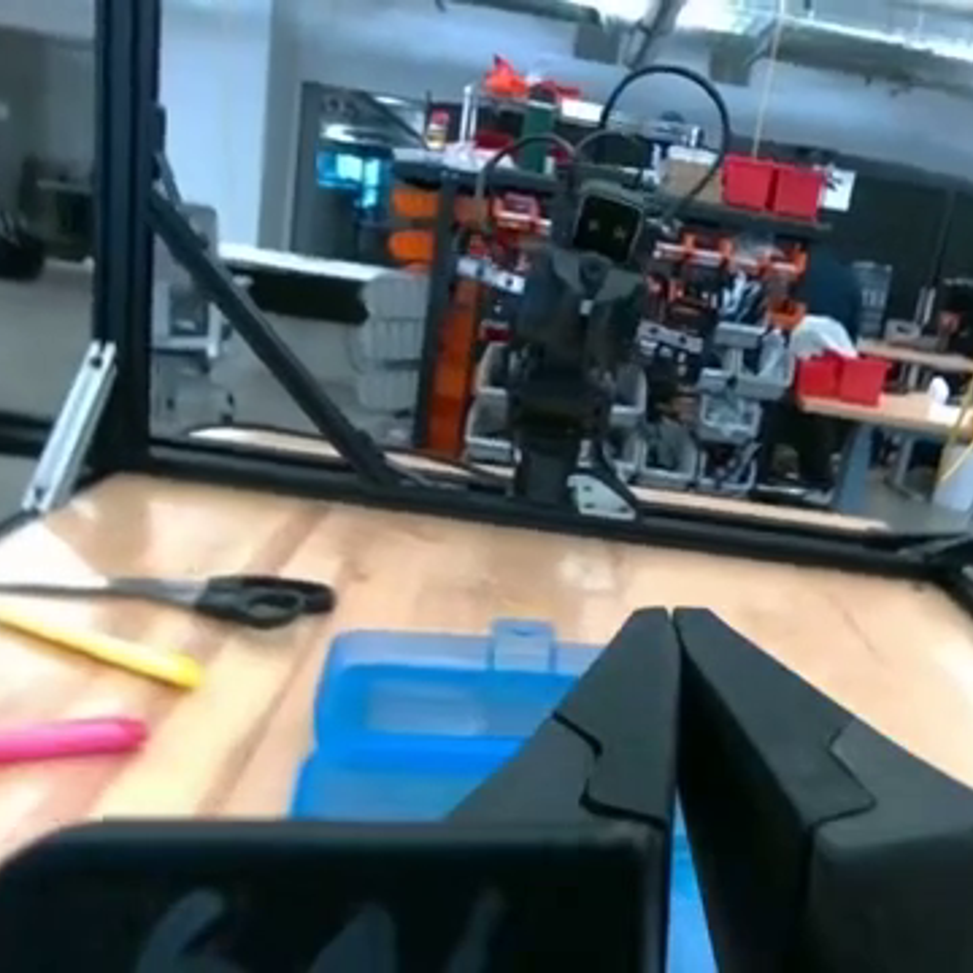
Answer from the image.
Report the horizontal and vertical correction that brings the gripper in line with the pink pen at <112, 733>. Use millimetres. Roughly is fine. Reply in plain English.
Roughly 219 mm left and 181 mm down.
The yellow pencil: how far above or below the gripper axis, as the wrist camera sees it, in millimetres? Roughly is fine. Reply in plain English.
Around 185 mm down, I think.
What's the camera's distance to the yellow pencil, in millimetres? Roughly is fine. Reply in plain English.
The depth is 448 mm.
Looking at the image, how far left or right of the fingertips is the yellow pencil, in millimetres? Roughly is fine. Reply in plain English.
230 mm left, more or less.
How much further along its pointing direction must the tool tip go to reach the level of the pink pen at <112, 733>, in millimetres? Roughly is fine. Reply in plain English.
Roughly 226 mm ahead of the tips.
